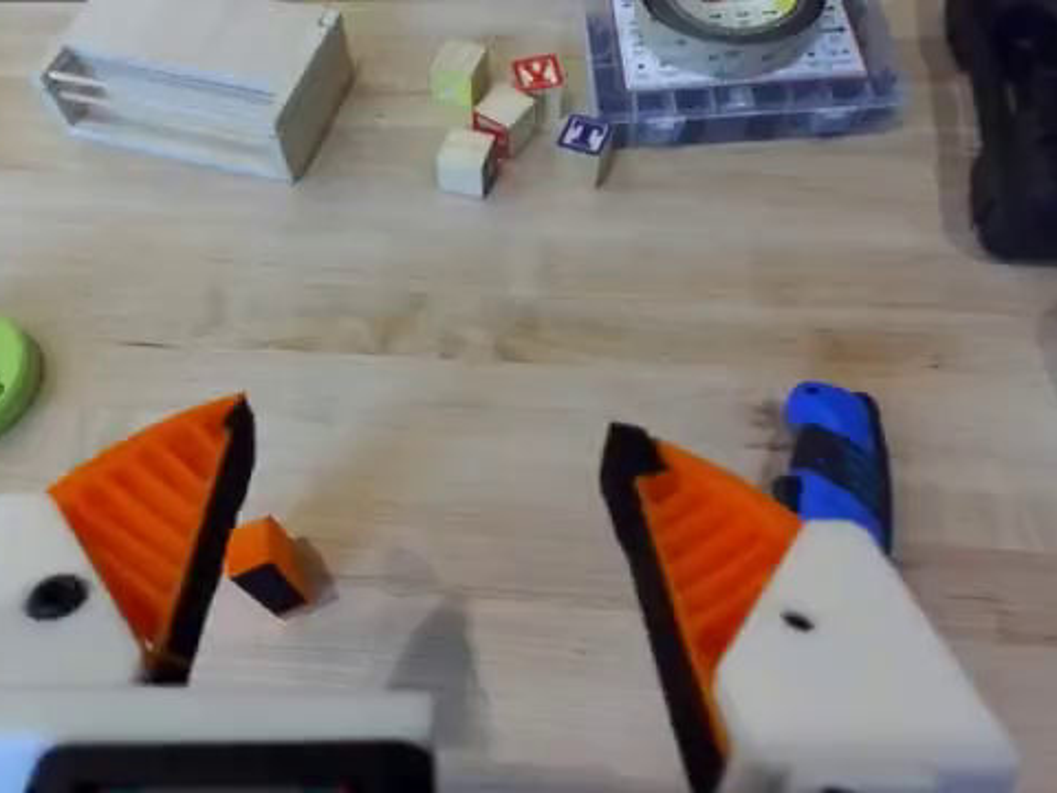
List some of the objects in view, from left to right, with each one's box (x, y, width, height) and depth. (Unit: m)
wooden box: [37, 0, 315, 183], 0.522 m
orange and black cube: [225, 515, 88, 102], 0.338 m
wooden letter block: [429, 40, 60, 70], 0.540 m
wooden letter block: [436, 130, 64, 68], 0.502 m
wooden letter block: [473, 86, 64, 70], 0.516 m
wooden letter block: [511, 53, 55, 70], 0.529 m
wooden letter block: [557, 115, 57, 72], 0.499 m
clear plastic organizer case: [586, 0, 319, 148], 0.497 m
blue and black tool: [773, 381, 121, 172], 0.387 m

